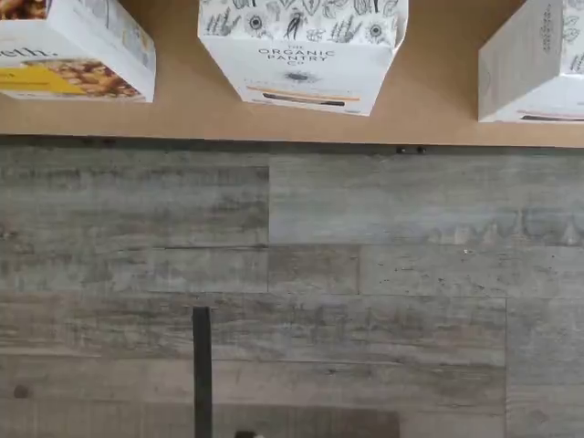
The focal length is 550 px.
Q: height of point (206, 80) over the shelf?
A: Its height is 0.0 cm.
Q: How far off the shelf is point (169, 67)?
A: It's 0.0 cm up.
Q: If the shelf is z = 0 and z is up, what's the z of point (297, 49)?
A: It's 16.7 cm up.
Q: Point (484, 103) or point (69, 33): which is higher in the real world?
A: Point (69, 33) is higher.
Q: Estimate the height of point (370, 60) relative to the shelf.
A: Its height is 15.8 cm.
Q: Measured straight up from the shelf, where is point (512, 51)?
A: It's 9.4 cm up.
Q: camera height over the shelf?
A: The camera is at 51.2 cm.
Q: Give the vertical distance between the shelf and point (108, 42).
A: Its height is 11.6 cm.
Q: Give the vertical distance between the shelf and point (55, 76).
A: Its height is 9.7 cm.
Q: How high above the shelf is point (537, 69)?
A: It's 14.5 cm up.
